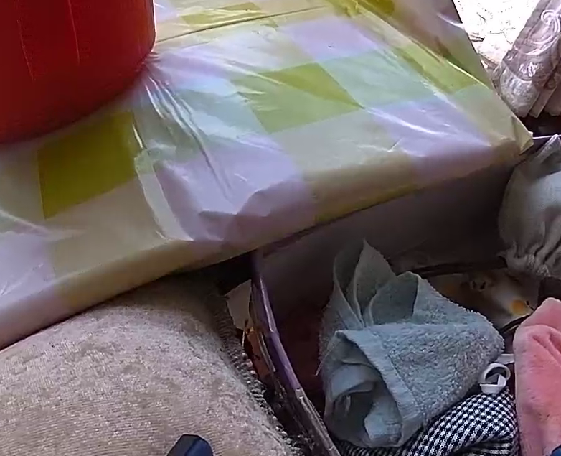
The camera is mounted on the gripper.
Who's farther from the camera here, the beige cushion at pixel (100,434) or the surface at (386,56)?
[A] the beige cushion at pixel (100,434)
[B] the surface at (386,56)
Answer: [B] the surface at (386,56)
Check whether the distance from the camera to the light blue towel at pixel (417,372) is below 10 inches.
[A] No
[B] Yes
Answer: [B] Yes
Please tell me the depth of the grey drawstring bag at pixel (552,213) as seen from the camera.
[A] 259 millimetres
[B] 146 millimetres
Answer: [A] 259 millimetres
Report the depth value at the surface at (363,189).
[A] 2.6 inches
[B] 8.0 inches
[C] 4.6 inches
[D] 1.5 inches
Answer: [B] 8.0 inches
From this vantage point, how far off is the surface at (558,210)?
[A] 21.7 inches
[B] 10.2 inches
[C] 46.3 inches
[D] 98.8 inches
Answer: [B] 10.2 inches
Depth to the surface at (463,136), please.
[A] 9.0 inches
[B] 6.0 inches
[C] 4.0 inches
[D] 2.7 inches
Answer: [A] 9.0 inches
